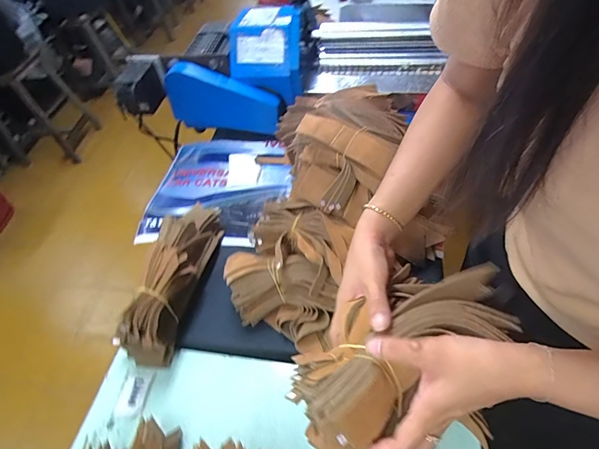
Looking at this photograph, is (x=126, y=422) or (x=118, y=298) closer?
(x=126, y=422)

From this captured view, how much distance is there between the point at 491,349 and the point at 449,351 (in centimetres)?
3.0

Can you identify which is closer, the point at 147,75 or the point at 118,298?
the point at 147,75

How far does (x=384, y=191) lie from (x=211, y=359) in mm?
366

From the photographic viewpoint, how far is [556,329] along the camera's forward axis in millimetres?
364

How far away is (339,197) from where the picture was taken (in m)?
0.542

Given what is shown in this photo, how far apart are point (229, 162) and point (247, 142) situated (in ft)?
0.244

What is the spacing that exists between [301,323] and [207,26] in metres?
0.705

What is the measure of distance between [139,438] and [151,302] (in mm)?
164

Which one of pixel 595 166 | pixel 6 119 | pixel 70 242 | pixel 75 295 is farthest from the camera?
pixel 6 119

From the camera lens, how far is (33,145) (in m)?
2.095

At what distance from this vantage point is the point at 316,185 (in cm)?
57.4

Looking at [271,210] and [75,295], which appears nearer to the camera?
[271,210]

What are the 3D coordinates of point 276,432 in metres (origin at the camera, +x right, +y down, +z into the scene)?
(-0.029, 0.277, 0.500)

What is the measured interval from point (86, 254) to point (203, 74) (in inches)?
51.78

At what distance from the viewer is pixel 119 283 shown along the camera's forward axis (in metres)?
1.606

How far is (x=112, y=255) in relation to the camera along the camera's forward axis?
1747mm

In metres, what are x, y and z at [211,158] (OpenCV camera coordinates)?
(-0.195, -0.147, 0.835)

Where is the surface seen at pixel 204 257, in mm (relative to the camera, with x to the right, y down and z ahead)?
(-161, 56, 643)

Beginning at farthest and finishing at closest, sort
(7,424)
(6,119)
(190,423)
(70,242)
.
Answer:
(6,119) → (70,242) → (7,424) → (190,423)

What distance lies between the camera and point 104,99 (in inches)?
91.41

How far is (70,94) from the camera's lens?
7.355 ft

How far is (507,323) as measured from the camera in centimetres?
35.7
